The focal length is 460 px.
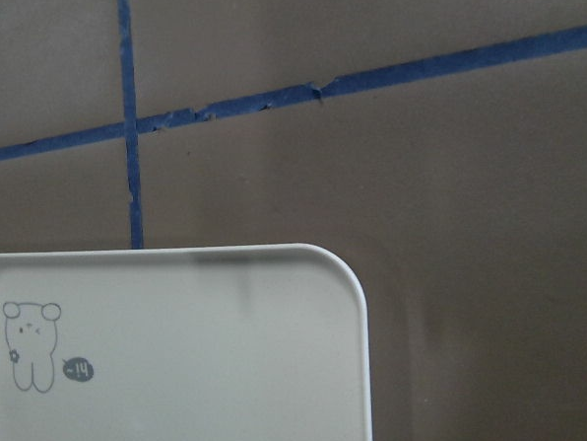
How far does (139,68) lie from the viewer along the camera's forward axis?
29.8cm

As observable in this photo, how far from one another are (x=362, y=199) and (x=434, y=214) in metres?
0.037

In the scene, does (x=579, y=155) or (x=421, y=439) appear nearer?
(x=579, y=155)

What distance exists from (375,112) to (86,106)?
203mm

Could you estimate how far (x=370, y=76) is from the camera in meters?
0.237

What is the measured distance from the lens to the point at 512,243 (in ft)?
0.691

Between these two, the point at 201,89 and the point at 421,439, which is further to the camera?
the point at 201,89

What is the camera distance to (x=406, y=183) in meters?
0.230

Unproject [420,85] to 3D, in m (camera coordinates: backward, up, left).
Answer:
(-0.227, 0.068, -0.063)

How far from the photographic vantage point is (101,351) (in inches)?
11.98

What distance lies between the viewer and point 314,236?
0.817ft

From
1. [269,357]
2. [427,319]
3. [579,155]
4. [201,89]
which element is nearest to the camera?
[579,155]

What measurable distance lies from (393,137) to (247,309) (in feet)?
0.406

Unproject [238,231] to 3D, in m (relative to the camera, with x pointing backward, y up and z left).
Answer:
(-0.268, -0.006, 0.032)

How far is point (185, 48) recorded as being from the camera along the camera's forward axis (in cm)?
28.3

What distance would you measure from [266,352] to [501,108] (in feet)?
0.574

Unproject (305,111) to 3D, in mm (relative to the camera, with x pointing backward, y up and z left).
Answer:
(-251, 60, -7)

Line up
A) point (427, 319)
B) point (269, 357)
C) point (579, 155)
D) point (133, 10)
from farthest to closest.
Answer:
point (133, 10) → point (269, 357) → point (427, 319) → point (579, 155)

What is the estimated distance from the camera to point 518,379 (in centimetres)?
20.9

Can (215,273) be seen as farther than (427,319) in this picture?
Yes

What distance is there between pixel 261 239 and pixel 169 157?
82 millimetres

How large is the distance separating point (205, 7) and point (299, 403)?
237 mm

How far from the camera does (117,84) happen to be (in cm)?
30.4
